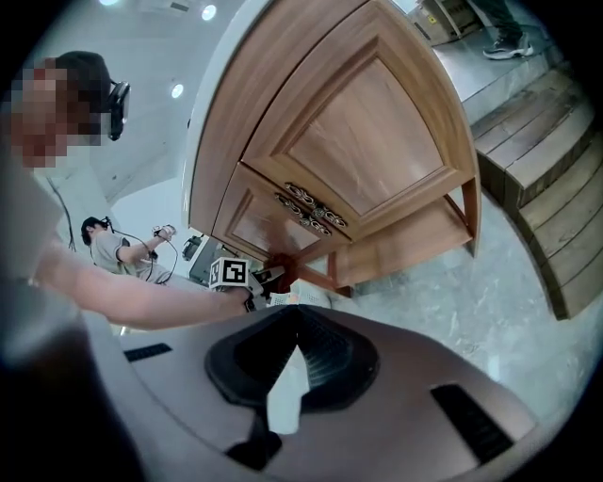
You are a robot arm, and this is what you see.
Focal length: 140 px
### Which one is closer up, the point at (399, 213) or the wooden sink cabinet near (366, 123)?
The wooden sink cabinet near (366, 123).

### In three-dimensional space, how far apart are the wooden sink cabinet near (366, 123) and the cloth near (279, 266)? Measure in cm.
35.6 centimeters.

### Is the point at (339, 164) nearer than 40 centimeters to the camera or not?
Yes.

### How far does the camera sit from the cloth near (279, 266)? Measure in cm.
38.2 centimeters.

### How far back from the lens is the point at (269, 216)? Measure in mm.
286 millimeters.

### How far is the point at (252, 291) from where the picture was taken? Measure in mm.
297 millimeters.

